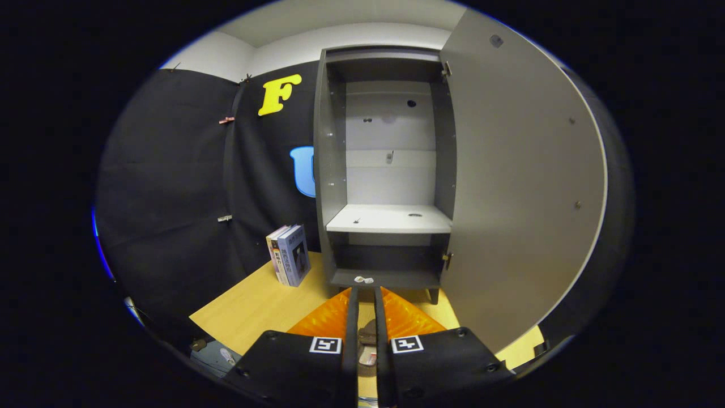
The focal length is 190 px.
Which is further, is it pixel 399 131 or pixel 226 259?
pixel 226 259

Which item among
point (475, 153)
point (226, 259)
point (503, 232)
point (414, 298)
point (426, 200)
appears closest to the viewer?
point (503, 232)

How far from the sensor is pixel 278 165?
0.878 metres

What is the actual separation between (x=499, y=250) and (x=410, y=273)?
0.349 m

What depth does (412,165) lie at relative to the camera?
681mm

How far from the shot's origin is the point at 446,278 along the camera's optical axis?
0.443 meters

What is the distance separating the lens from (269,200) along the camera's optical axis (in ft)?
2.947

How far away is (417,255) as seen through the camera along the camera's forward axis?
2.157 ft

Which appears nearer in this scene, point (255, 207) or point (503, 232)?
point (503, 232)

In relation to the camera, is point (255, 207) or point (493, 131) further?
point (255, 207)

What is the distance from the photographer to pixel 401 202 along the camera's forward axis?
2.374 ft

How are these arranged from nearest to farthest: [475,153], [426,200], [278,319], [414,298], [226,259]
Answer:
[475,153] → [278,319] → [414,298] → [426,200] → [226,259]

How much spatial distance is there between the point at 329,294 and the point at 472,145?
68.4 centimetres

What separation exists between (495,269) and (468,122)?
0.332 metres

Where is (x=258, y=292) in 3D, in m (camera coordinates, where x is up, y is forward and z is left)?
(-0.371, 0.587, 0.433)

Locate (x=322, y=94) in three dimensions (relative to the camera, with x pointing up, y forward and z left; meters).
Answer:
(0.351, 0.383, 0.116)

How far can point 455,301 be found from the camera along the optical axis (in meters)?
0.361

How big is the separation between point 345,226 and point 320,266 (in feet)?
1.507

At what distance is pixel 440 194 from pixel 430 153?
0.192m

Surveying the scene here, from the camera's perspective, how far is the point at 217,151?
2.526ft

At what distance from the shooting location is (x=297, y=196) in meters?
0.909

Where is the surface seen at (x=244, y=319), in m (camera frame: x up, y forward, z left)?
(-0.417, 0.418, 0.410)

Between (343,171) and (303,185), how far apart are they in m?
0.315
